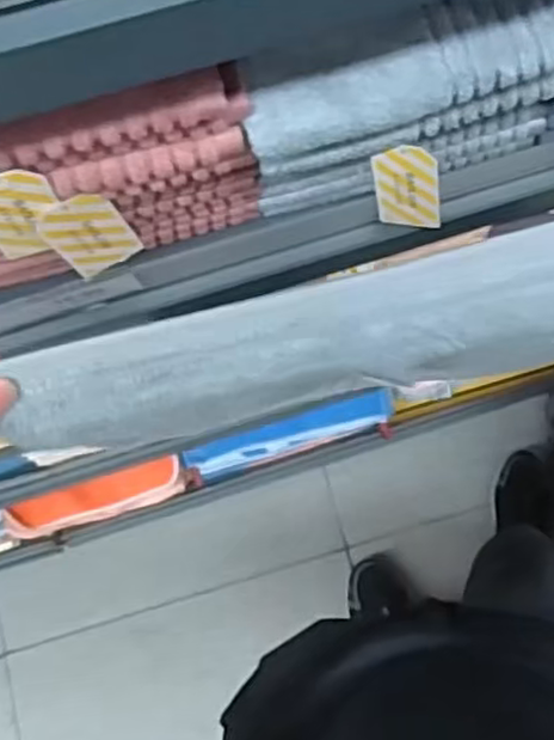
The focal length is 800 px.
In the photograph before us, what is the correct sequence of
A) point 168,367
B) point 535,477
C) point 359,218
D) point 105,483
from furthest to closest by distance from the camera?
point 535,477
point 105,483
point 359,218
point 168,367

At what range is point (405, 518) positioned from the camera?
1509mm

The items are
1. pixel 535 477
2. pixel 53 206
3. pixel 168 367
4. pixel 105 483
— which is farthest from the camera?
pixel 535 477

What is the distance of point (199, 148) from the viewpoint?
390 millimetres

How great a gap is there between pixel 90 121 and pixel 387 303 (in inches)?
5.91

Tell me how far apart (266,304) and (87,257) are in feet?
0.585

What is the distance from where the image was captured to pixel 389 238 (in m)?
0.537

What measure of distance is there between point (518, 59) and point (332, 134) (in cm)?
9.8

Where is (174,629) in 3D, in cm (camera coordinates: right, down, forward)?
(-18.6, 48.7, 158.4)

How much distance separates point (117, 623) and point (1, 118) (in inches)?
53.75

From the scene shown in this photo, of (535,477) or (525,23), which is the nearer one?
(525,23)

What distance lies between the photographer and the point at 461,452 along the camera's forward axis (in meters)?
1.497

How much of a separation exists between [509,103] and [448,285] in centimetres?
15.6

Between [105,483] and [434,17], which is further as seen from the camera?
[105,483]

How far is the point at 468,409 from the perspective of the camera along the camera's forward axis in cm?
140.6

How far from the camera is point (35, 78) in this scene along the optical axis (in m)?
0.329

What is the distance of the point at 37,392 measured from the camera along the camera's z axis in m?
0.346

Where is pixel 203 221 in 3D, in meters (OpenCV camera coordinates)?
(-0.045, -0.096, 0.517)

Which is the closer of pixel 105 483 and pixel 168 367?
pixel 168 367

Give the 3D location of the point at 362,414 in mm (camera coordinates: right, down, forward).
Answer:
(140, 68, 1277)

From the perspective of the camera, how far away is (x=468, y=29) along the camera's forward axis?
373 mm

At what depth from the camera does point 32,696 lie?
1572 millimetres

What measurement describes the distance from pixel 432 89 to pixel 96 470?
2.978 feet
